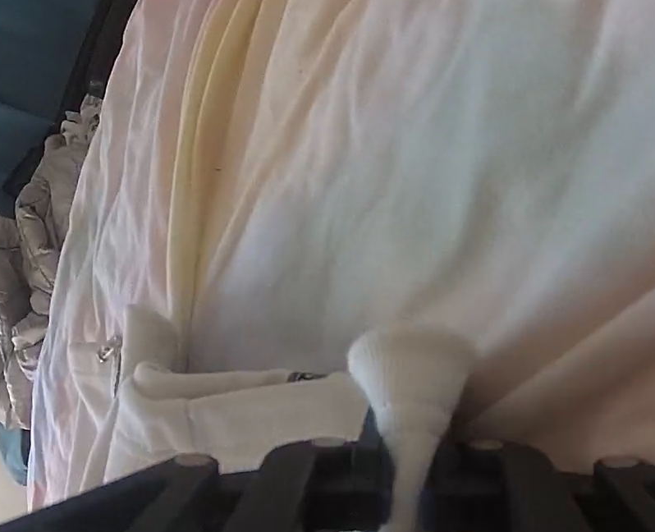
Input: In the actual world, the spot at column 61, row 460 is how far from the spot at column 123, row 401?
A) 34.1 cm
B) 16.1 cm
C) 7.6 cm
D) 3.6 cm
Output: A
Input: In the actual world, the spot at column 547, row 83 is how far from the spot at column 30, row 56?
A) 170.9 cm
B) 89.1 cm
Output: A
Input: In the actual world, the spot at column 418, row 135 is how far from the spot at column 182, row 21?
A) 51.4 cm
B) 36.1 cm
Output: B
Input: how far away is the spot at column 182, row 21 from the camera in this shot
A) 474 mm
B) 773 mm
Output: A
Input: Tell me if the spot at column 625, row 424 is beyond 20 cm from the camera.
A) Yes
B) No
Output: B
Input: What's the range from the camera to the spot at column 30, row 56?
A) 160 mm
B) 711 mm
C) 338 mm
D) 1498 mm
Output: D
